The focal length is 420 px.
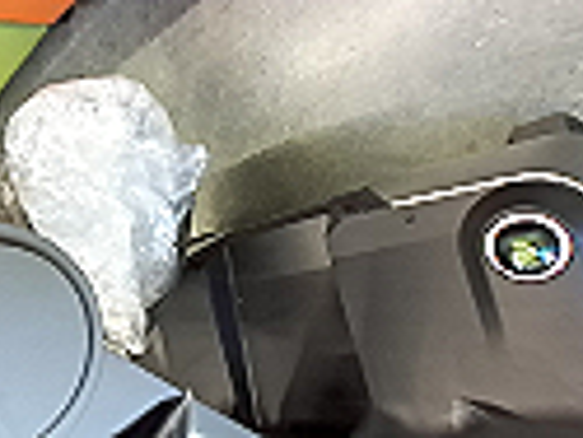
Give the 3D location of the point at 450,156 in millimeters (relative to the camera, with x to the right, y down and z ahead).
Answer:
(222, -89, 609)

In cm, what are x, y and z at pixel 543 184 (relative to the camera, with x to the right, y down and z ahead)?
(18.3, -2.6, 32.0)

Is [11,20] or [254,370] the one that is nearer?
[254,370]

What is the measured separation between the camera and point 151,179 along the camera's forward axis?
1.666ft

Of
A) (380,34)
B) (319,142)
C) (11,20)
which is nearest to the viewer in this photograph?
(380,34)

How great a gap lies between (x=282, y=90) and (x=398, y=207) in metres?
0.409

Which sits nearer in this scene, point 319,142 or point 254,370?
point 254,370

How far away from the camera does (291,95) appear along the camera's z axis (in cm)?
71.3

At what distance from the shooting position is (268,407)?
548 mm

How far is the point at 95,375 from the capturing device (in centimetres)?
25.9

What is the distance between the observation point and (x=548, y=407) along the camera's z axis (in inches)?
13.33

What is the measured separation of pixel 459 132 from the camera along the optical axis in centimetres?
59.6

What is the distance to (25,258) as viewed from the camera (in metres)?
0.255

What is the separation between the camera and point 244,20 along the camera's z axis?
72.5 cm

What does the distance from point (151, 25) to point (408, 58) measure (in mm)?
526

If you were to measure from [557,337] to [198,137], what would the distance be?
0.696 metres

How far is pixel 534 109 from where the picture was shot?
54.6 cm

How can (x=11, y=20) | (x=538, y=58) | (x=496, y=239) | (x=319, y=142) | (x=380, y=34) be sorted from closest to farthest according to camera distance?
(x=496, y=239), (x=538, y=58), (x=380, y=34), (x=319, y=142), (x=11, y=20)

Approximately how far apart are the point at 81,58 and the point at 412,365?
0.994 meters

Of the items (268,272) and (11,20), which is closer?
(268,272)

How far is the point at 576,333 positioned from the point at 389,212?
16.4 cm

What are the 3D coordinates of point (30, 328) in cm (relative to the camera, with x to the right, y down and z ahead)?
(-15.5, 6.5, 24.0)

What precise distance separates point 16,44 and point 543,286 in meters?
1.022
